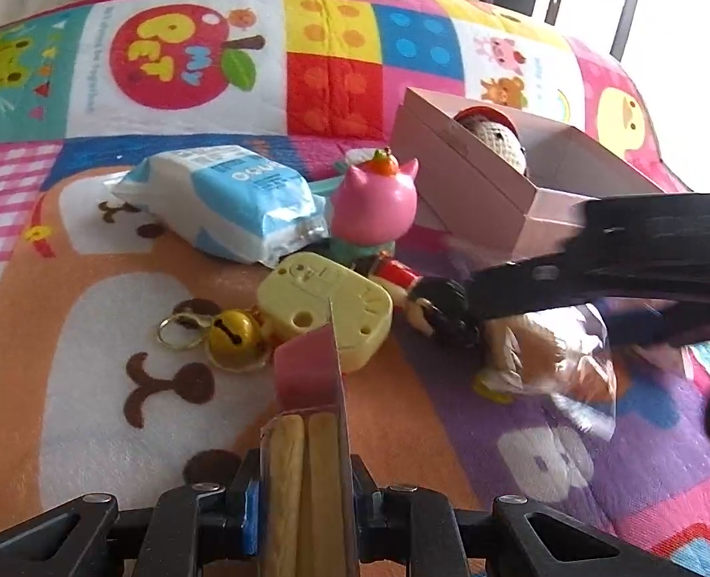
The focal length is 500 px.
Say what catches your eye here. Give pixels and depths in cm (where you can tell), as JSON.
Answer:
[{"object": "blue-white tissue pack", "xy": [231, 205], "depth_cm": 23.0}, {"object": "yellow toy", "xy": [325, 312]}, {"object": "bell keyring", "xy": [225, 335]}]

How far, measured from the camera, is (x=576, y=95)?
581 millimetres

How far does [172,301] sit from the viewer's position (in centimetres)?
22.5

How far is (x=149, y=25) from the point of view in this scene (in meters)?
0.402

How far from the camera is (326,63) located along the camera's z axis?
1.493 ft

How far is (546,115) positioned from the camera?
0.561 m

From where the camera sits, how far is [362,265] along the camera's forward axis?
0.803 ft

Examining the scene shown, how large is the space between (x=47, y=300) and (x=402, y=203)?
0.587 ft

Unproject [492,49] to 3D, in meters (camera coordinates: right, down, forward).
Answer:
(0.167, -0.286, 0.532)

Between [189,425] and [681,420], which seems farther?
[681,420]

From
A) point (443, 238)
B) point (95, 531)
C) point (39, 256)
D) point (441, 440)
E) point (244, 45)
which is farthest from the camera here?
point (244, 45)

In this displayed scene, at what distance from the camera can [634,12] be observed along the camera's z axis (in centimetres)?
217.9

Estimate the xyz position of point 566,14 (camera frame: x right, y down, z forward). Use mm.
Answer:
(1424, -1825, 2718)

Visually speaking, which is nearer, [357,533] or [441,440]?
[357,533]

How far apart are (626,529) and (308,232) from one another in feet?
0.662

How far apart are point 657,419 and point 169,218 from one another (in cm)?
28.9

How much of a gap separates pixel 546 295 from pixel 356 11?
1.481ft

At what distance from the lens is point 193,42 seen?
412mm
